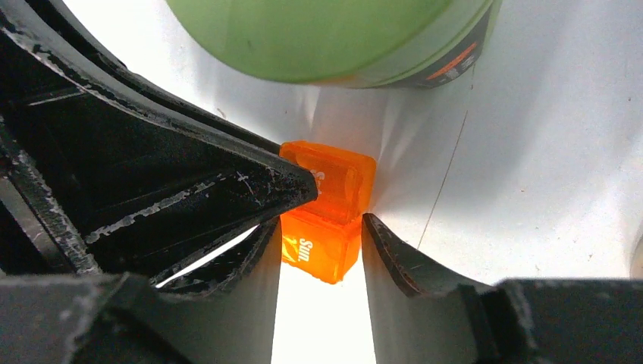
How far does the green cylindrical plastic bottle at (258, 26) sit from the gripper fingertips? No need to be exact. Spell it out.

five inches

